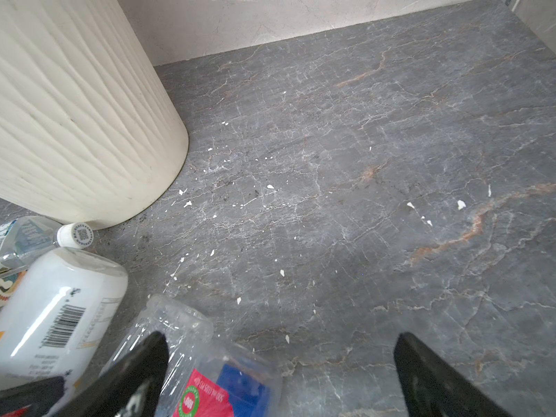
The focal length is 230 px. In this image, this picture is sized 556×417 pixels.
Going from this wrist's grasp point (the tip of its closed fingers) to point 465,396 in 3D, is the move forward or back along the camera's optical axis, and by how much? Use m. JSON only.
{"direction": "back", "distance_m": 0.034}

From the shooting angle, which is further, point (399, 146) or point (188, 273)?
point (399, 146)

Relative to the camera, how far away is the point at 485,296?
7.67 inches

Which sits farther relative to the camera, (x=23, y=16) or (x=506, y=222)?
(x=506, y=222)

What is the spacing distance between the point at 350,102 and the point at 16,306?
0.399 meters

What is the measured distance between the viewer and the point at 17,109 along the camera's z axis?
186 mm

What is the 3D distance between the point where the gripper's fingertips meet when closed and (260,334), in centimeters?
13.7

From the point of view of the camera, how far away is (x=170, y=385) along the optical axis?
0.082 m

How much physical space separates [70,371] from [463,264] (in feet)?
1.096

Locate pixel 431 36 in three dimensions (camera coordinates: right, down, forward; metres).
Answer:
(0.253, -0.264, 0.378)

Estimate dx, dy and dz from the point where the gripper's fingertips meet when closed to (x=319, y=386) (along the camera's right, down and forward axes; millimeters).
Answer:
(33, 85, 95)

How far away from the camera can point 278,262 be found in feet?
0.808

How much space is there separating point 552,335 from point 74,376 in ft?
1.201

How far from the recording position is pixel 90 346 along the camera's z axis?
188 millimetres

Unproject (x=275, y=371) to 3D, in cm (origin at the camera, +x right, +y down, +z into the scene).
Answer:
(-0.2, 13.1, 20.0)

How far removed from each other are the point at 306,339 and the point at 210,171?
0.232 meters

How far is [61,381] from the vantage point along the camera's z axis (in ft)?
0.555

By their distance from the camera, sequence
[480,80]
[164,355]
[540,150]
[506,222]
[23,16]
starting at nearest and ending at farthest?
[164,355] → [23,16] → [506,222] → [540,150] → [480,80]

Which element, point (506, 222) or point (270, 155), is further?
point (270, 155)

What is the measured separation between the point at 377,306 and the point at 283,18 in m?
0.513

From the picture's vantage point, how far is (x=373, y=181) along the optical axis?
0.270 metres

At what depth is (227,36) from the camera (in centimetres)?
49.0

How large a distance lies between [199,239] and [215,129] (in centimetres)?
17.7

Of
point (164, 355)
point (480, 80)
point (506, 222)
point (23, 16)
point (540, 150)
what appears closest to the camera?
point (164, 355)

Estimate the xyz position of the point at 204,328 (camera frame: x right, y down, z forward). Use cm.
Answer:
(-7.1, 10.8, 22.6)

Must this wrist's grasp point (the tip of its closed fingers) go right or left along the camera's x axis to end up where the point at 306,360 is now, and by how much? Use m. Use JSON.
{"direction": "right", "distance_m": 0.024}

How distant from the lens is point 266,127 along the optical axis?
0.351 meters
